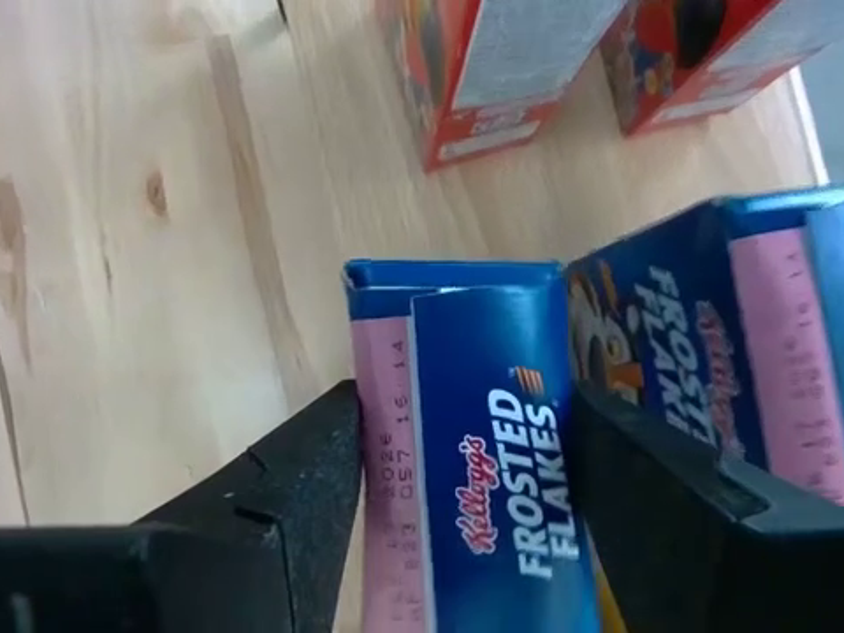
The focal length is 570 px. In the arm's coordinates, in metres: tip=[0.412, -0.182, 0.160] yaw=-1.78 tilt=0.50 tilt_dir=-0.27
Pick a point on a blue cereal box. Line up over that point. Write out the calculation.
Blue cereal box: pixel (475, 537)
Spot straight below the gripper: (480, 410)
Gap right in the picture ≈ -0.003 m
Gap up in the picture ≈ -0.019 m
Picture right, in the arm's axes = (cos(yaw), sin(yaw)) = (cos(-1.78), sin(-1.78)) = (-0.208, -0.978)
Picture up, in the arm's axes = (-sin(yaw), cos(yaw)) = (0.978, -0.208)
Move = gap right · picture right + gap up · picture up = -0.003 · (-0.208, -0.978) + (-0.019) · (0.978, -0.208) = (-0.018, 0.007) m
Goal = tip + move = (0.412, -0.182) + (-0.018, 0.007) = (0.394, -0.175) m
Distance to move = √((-0.018)² + 0.007²) = 0.019 m
Lined up before moving (within 0.02 m)? 0.019 < 0.02, so yes
